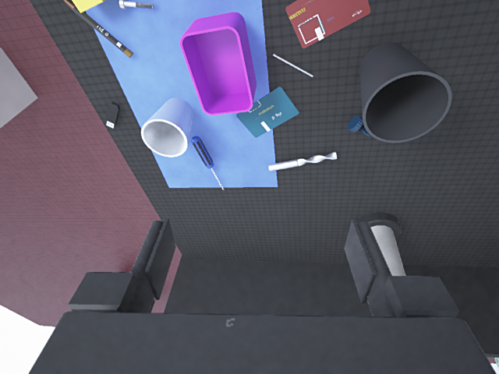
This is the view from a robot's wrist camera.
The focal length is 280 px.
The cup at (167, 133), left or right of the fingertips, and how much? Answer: 0.145 metres to the left.
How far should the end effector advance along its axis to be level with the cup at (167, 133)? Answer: 0.319 metres.
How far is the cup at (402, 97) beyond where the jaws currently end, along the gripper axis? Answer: 0.273 metres.
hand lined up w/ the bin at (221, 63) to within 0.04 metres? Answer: No.
